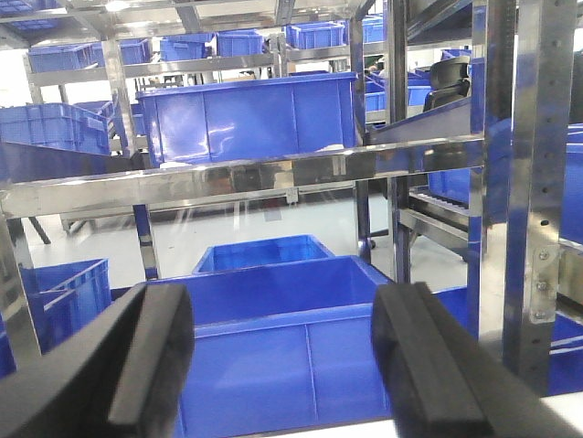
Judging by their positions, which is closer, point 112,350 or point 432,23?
point 112,350

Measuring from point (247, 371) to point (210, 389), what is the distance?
0.056 metres

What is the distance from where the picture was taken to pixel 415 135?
87.9cm

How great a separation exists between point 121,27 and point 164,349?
3.816 feet

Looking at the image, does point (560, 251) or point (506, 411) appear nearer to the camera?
point (506, 411)

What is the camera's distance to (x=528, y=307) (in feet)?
2.301

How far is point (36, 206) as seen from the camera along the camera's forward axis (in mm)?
553

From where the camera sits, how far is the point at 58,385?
2.81 inches

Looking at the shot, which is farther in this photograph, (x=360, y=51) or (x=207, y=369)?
(x=360, y=51)

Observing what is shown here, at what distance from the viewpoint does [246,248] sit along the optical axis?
1391 mm

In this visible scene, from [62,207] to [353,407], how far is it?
0.482m

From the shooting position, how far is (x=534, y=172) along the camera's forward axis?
2.083 feet

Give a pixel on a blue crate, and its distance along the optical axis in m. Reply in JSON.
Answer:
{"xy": [291, 347], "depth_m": 0.643}

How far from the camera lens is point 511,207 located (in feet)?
2.155

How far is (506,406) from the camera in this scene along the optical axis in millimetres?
71

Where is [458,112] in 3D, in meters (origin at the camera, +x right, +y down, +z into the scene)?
(0.261, -0.168, 0.710)

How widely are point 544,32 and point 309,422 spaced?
0.612m

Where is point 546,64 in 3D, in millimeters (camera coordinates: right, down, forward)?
(331, -201, 589)
